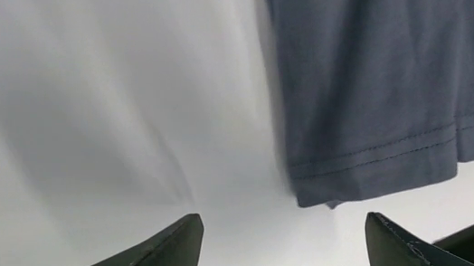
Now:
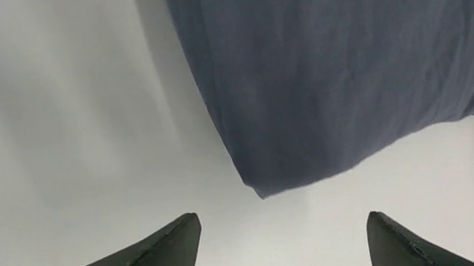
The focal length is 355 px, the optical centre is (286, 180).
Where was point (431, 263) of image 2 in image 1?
on the gripper
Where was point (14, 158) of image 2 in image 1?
out of view
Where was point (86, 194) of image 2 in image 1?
out of view
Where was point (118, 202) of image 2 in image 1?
out of view
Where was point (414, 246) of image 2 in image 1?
on the gripper
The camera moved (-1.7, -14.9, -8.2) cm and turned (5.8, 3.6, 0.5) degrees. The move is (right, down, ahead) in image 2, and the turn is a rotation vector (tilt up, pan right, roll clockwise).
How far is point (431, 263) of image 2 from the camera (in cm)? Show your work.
In image 1: it moves with the camera, so can't triangulate
Depth by eye ≈ 9.1 cm
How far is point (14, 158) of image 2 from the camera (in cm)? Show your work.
In image 1: out of view, so can't triangulate
Depth by eye ≈ 14.8 cm
